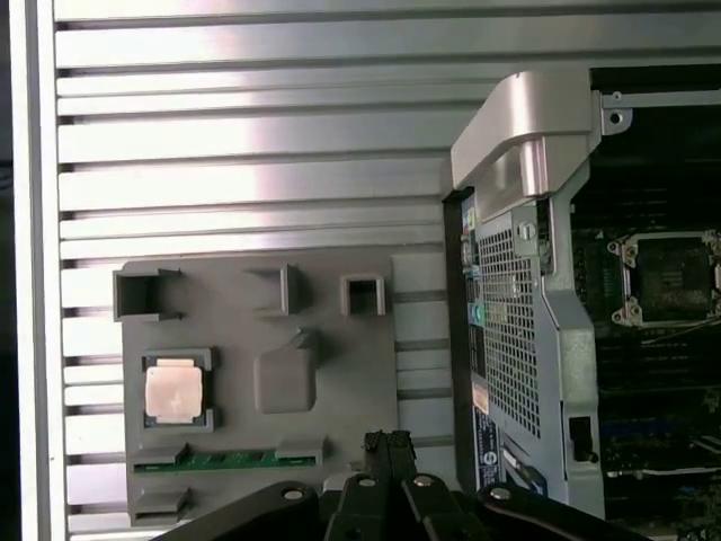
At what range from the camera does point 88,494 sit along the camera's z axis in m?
0.36

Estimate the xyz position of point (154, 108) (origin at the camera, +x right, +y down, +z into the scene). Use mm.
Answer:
(-169, -138, 369)

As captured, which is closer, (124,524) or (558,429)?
(558,429)

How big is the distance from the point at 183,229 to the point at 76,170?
10.4cm

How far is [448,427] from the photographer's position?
1.200 feet

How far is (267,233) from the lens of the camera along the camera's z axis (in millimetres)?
368

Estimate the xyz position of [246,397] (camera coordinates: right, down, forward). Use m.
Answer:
(-0.090, 0.098, 0.357)

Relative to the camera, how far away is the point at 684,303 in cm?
35.0

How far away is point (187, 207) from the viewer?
0.37 meters

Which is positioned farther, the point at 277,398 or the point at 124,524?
the point at 124,524

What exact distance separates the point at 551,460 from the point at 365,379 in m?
0.17

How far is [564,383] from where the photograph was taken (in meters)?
0.20

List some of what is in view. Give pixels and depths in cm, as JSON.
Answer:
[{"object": "cpu", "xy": [175, 390], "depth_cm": 34.1}, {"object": "green memory stick", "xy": [214, 459], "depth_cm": 34.1}]

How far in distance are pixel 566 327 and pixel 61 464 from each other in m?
0.39

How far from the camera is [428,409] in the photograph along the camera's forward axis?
36.6 centimetres

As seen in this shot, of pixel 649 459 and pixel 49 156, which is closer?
pixel 649 459

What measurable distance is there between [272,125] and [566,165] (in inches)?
9.73

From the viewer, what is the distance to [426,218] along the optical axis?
37.1 centimetres
